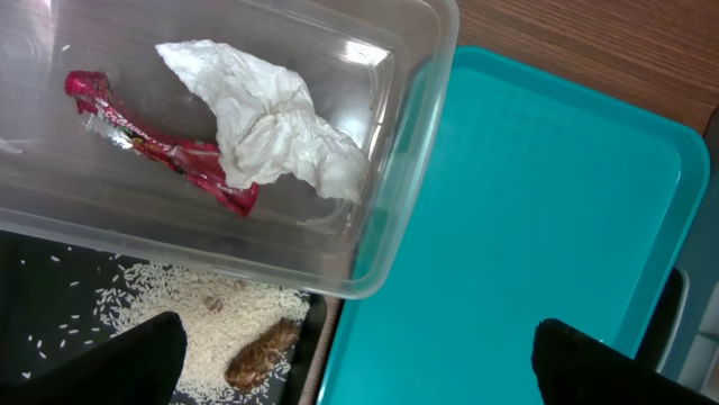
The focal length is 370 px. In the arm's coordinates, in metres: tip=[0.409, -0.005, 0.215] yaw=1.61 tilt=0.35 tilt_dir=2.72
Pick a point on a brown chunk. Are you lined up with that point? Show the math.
Brown chunk: at (253, 363)
Where the gripper would land: (318, 206)
Error right in the picture ≈ -0.056 m
Error up in the picture ≈ -0.128 m
Picture right, in the arm's axes = (cos(yaw), sin(yaw)) = (cos(1.61), sin(1.61)) = (-0.039, 0.999)
Picture up, in the arm's axes = (-sin(yaw), cos(yaw)) = (-0.999, -0.039)
Move = error right * picture right + error up * picture up = -0.056 * (-0.039, 0.999) + (-0.128) * (-0.999, -0.039) = (0.130, -0.051) m
Target = tip + move = (0.409, -0.005) + (0.130, -0.051) = (0.539, -0.056) m
Distance to move = sqrt(0.130^2 + (-0.051)^2) = 0.140 m
Lined up (within 0.02 m)? 0.140 >= 0.02, so no
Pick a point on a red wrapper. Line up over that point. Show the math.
Red wrapper: at (191, 156)
Where the gripper would land: (318, 206)
Error right in the picture ≈ -0.089 m
Error up in the picture ≈ 0.042 m
Picture right, in the arm's axes = (cos(yaw), sin(yaw)) = (cos(1.61), sin(1.61)) = (-0.039, 0.999)
Picture up, in the arm's axes = (-sin(yaw), cos(yaw)) = (-0.999, -0.039)
Move = error right * picture right + error up * picture up = -0.089 * (-0.039, 0.999) + 0.042 * (-0.999, -0.039) = (-0.038, -0.091) m
Target = tip + move = (0.409, -0.005) + (-0.038, -0.091) = (0.371, -0.096) m
Distance to move = sqrt((-0.038)^2 + (-0.091)^2) = 0.099 m
Lined up before moving (within 0.02 m)? 0.099 >= 0.02, so no
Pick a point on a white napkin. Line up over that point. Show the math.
White napkin: at (278, 141)
Where the gripper would land: (318, 206)
Error right in the picture ≈ -0.030 m
Error up in the picture ≈ 0.053 m
Picture right, in the arm's axes = (cos(yaw), sin(yaw)) = (cos(1.61), sin(1.61)) = (-0.039, 0.999)
Picture up, in the arm's axes = (-sin(yaw), cos(yaw)) = (-0.999, -0.039)
Move = error right * picture right + error up * picture up = -0.030 * (-0.039, 0.999) + 0.053 * (-0.999, -0.039) = (-0.052, -0.032) m
Target = tip + move = (0.409, -0.005) + (-0.052, -0.032) = (0.357, -0.037) m
Distance to move = sqrt((-0.052)^2 + (-0.032)^2) = 0.061 m
Lined up before moving (within 0.02 m)? 0.061 >= 0.02, so no
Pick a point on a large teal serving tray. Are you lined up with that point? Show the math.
Large teal serving tray: at (565, 183)
Where the gripper would land: (318, 206)
Error right in the picture ≈ 0.231 m
Error up in the picture ≈ 0.017 m
Picture right, in the arm's axes = (cos(yaw), sin(yaw)) = (cos(1.61), sin(1.61)) = (-0.039, 0.999)
Picture up, in the arm's axes = (-sin(yaw), cos(yaw)) = (-0.999, -0.039)
Move = error right * picture right + error up * picture up = 0.231 * (-0.039, 0.999) + 0.017 * (-0.999, -0.039) = (-0.026, 0.230) m
Target = tip + move = (0.409, -0.005) + (-0.026, 0.230) = (0.383, 0.225) m
Distance to move = sqrt((-0.026)^2 + 0.230^2) = 0.231 m
Lined up (within 0.02 m)? 0.231 >= 0.02, so no
